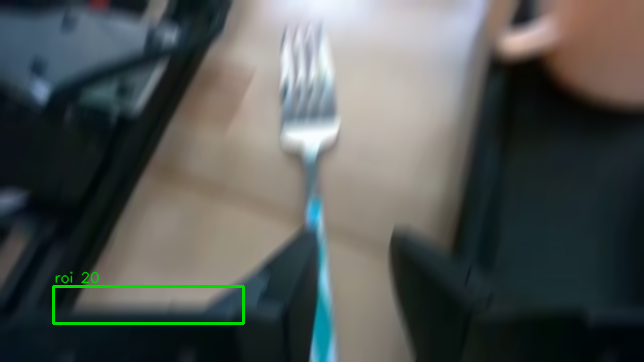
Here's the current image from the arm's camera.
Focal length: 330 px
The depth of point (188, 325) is 3.5 cm.
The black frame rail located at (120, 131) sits 16.1 cm from the camera.
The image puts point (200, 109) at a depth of 18.1 cm.
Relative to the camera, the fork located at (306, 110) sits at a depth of 17.1 cm.
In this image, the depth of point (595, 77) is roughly 13.9 cm.
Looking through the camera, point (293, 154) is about 16.7 cm away.
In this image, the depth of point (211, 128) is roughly 17.7 cm.
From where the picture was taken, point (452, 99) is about 16.3 cm away.
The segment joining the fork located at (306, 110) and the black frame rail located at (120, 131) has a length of 9.4 cm.
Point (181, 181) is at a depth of 17.0 cm.
